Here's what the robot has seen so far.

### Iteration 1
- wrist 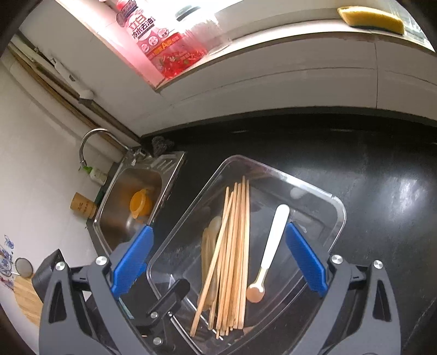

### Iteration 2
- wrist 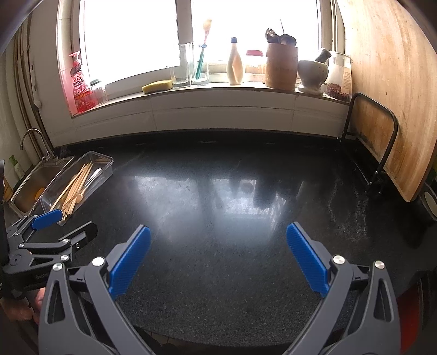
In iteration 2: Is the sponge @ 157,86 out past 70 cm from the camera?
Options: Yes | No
No
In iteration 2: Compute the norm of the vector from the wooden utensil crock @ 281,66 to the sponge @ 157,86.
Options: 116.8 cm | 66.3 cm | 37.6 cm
37.6 cm
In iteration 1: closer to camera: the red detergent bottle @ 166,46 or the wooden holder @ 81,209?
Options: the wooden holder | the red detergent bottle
the red detergent bottle
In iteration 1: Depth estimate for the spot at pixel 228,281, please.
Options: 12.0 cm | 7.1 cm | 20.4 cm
20.4 cm
